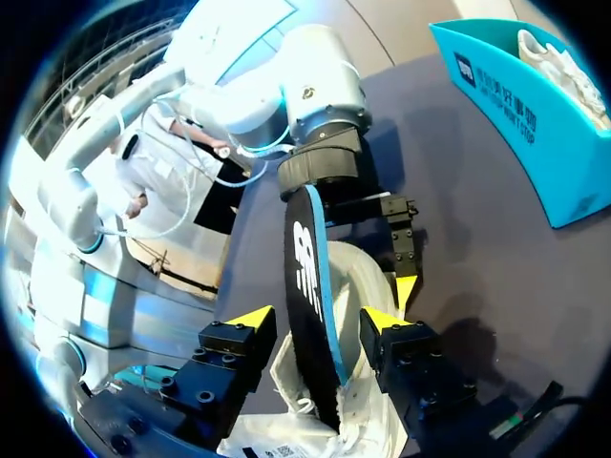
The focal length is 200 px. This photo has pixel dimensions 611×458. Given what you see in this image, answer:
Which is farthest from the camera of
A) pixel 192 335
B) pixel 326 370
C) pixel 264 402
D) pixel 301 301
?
pixel 192 335

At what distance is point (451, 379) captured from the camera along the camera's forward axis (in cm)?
4.4

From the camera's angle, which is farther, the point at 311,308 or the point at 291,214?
the point at 291,214

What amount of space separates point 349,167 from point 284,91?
6.26 inches

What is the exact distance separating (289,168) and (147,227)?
7.580 ft

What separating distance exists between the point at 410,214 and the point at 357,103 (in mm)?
121

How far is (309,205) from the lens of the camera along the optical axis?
0.110 metres

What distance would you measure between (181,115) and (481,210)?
2.083 ft

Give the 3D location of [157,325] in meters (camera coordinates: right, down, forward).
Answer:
(-0.561, 0.316, 0.474)

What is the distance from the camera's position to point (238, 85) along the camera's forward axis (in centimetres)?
20.9

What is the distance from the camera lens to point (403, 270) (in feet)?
0.556

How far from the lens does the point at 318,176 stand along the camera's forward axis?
13.2 centimetres

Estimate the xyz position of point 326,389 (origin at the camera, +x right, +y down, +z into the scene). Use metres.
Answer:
(0.005, 0.106, 0.108)

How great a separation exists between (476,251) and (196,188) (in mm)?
1102

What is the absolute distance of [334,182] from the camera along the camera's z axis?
0.448ft

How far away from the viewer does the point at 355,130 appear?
0.163 m

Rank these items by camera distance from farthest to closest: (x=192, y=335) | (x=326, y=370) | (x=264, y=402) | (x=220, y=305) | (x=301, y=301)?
(x=192, y=335) → (x=220, y=305) → (x=264, y=402) → (x=301, y=301) → (x=326, y=370)

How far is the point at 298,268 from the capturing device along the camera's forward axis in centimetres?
13.3

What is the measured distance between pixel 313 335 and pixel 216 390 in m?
0.076

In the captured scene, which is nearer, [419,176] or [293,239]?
[293,239]

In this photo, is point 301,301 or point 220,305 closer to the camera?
point 301,301

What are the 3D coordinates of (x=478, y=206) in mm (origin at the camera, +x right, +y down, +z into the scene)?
(186, -33, 178)

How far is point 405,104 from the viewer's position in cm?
32.1
